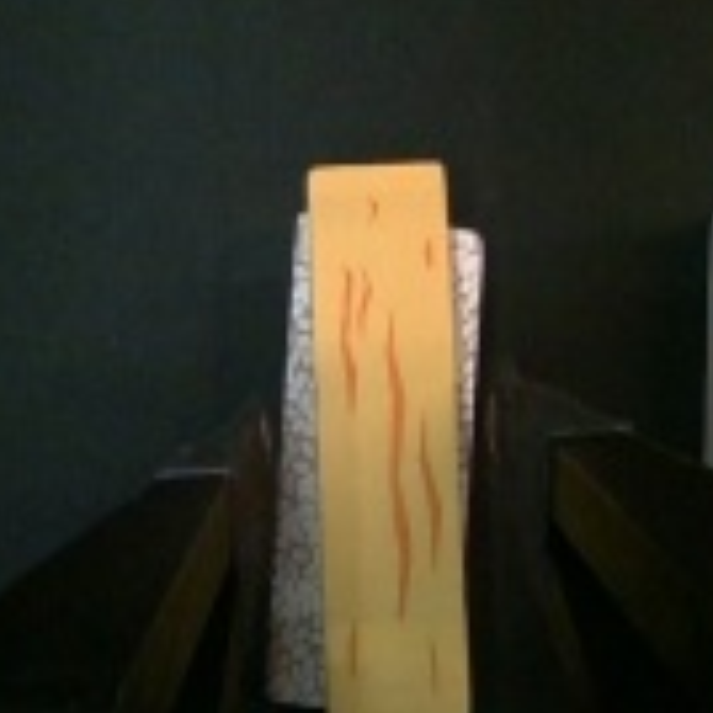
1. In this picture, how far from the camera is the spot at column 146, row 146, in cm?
About 17.0 cm.
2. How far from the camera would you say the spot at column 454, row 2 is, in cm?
Approximately 17.2 cm.
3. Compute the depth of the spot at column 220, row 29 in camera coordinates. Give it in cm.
It's 17.1 cm away.
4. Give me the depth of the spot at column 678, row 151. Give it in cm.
Its depth is about 17.3 cm.
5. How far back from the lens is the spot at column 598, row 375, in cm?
17.3 cm from the camera.
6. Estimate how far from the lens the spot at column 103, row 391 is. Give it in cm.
The depth is 17.0 cm.
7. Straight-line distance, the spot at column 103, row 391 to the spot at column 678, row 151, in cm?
~12.5 cm
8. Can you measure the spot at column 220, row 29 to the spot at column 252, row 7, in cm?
Approximately 0.7 cm.
